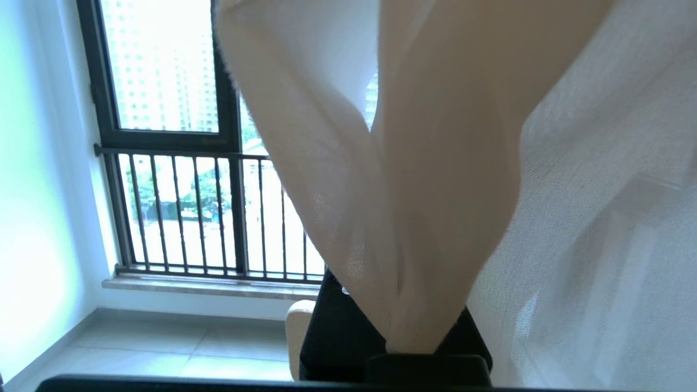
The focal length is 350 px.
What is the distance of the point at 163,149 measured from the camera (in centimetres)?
200.0

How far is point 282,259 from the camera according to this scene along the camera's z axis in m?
2.173

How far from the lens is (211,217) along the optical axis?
82.96 inches

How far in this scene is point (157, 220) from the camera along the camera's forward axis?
212.8 centimetres

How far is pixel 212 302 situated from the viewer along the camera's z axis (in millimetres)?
2117

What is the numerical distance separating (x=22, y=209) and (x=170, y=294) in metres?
0.843

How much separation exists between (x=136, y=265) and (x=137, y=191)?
0.483 meters

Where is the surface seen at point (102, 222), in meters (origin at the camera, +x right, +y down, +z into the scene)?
(-1.454, 0.137, 2.036)

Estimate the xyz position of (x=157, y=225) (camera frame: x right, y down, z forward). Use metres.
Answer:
(-1.176, 0.161, 2.136)

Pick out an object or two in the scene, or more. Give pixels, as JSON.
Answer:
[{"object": "curtains", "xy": [435, 163]}]

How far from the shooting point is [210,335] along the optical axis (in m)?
2.043

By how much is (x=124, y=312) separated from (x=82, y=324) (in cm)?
21.1

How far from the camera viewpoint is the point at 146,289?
2104 mm

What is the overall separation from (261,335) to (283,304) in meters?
0.216

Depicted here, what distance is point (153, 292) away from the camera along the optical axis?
6.924ft
